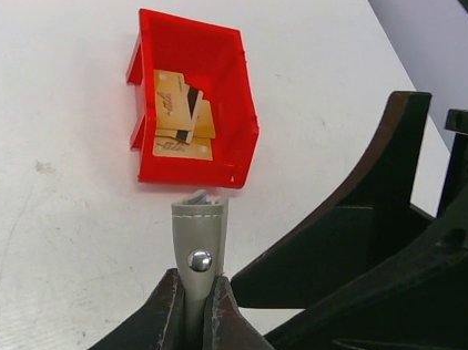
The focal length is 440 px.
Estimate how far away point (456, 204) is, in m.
0.12
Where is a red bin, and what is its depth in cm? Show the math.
Pixel: (206, 51)
Edge pixels: (187, 183), (198, 22)
Size in the image = √((198 − 187)² + (183 − 22)²) = 161 px
Actual size ≈ 18.2 cm
Distance = focal length × actual size ÷ size in the image = 440 × 18.2 ÷ 161 = 49.7 cm
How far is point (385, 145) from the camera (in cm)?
18.2
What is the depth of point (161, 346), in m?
0.09
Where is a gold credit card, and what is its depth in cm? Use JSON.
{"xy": [169, 147], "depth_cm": 49.7}
